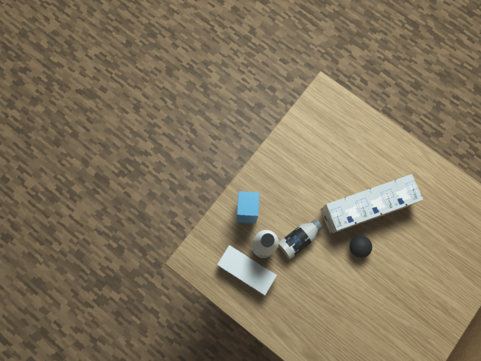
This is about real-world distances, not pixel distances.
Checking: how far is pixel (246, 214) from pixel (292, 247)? about 15.7 cm
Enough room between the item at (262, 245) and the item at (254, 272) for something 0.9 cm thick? yes
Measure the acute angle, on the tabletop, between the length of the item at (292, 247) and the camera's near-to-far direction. about 50°
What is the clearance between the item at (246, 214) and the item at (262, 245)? about 3.5 cm
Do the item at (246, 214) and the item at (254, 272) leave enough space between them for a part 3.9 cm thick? yes
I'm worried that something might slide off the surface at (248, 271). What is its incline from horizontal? about 0°
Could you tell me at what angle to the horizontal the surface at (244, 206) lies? about 0°
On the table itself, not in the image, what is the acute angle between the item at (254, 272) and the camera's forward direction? about 61°
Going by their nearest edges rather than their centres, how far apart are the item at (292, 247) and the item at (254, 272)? about 5.4 cm
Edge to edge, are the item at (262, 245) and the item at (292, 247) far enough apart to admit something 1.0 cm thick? no
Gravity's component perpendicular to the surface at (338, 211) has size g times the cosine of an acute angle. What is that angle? about 0°
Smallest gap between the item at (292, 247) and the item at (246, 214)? about 7.6 cm
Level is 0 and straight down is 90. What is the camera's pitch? about 77°
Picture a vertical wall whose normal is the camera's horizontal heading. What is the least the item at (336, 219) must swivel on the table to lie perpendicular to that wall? about 68°
